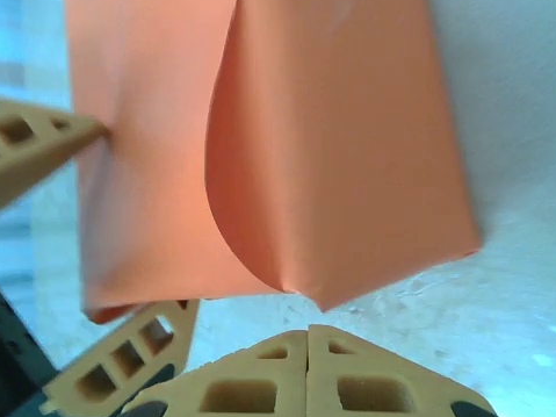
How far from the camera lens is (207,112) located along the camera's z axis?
0.115 meters

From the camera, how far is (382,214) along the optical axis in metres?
0.112

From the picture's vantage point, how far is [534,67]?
4.68 inches

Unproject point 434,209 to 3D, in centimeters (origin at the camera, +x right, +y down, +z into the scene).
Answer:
(4.3, 0.0, 12.3)

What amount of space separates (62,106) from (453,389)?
20.56 inches

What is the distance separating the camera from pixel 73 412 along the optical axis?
5.84 inches

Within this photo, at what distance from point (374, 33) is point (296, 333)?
0.081m

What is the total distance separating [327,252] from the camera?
0.332ft

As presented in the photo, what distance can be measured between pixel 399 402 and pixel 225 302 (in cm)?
19.1

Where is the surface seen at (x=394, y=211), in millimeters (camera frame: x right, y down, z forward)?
(29, 1, 114)

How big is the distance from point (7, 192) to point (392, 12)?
0.150m

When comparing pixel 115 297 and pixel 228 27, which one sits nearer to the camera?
pixel 228 27

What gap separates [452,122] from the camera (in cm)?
13.6

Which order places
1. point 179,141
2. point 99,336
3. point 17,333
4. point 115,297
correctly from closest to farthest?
point 179,141, point 115,297, point 17,333, point 99,336

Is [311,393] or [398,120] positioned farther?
[398,120]

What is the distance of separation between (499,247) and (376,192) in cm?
4.8

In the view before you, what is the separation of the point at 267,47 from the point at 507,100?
7.3 cm

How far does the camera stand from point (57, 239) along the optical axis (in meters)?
0.540

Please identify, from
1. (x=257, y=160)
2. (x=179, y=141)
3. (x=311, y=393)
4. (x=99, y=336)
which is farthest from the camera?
(x=99, y=336)

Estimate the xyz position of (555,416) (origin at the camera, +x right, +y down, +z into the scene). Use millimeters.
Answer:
(76, 57, 122)

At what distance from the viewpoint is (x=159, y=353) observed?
0.537ft

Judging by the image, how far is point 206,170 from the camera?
0.107 meters

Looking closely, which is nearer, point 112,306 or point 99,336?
point 112,306
